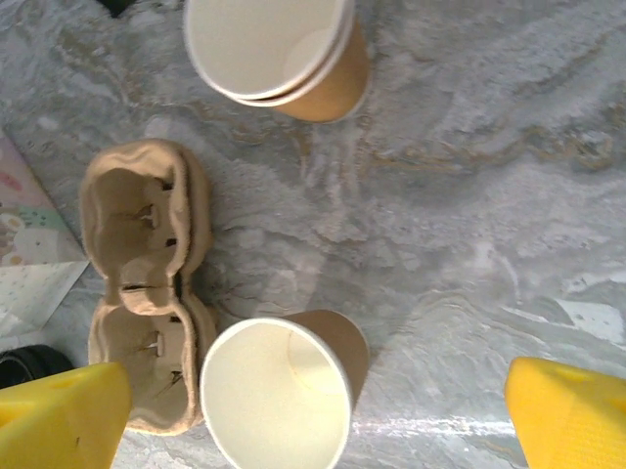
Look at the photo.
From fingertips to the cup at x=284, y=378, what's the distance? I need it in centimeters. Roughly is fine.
About 19 cm.
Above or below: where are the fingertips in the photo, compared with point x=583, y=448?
Above.
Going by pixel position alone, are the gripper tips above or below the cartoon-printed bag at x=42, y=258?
Below.
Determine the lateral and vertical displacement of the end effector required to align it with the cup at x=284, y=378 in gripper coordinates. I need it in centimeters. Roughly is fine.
Left by 2 cm; down by 14 cm.
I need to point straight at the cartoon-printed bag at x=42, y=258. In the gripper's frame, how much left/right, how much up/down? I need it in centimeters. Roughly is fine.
Left by 24 cm; down by 9 cm.
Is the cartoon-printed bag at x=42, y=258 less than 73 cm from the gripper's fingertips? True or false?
True.
